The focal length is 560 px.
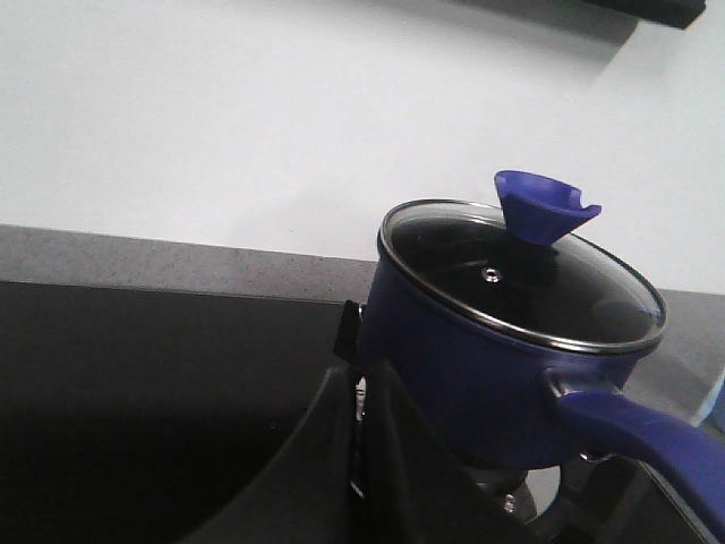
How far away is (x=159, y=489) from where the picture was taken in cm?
31.5

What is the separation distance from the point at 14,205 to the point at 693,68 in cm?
68.2

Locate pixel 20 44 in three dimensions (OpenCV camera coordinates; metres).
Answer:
(-0.272, -0.163, 0.448)

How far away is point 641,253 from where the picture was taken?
69.5 cm

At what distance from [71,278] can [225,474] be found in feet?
0.77

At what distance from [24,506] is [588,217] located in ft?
1.07

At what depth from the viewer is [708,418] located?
0.50 m

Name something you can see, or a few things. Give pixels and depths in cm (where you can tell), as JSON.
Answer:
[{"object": "blue funnel-shaped knob", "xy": [543, 207], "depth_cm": 28.7}, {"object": "glass lid", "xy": [521, 279]}, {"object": "pot", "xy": [476, 362], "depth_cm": 27.3}]

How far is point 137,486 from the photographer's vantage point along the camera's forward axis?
1.027ft

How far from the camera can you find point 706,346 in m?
0.61

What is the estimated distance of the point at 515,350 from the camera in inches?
10.33

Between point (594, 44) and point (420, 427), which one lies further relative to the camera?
point (594, 44)

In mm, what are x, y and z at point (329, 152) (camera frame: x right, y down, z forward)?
(-34, -95, 547)

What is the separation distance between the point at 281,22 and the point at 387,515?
473mm

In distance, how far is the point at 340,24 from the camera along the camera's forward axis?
49.4 cm

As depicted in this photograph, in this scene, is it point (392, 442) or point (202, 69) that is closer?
point (392, 442)

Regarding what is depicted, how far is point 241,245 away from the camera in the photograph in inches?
22.73

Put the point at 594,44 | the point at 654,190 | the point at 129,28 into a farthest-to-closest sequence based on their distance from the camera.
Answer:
the point at 654,190 > the point at 594,44 > the point at 129,28
